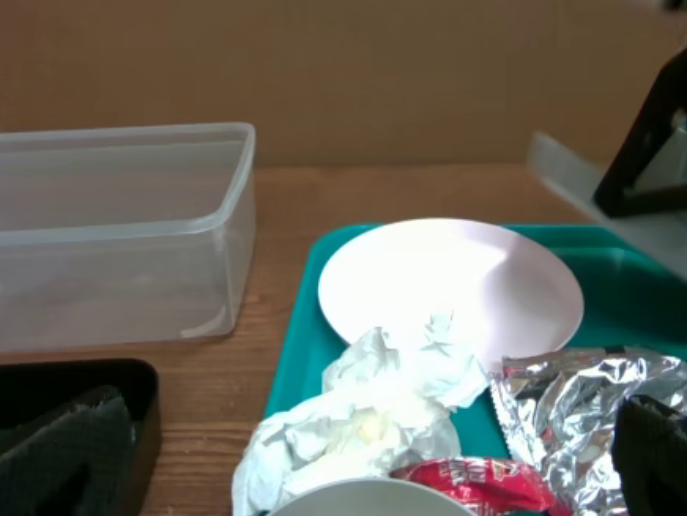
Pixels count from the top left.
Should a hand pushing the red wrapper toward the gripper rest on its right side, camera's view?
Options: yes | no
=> yes
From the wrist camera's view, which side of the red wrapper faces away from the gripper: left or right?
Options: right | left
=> right
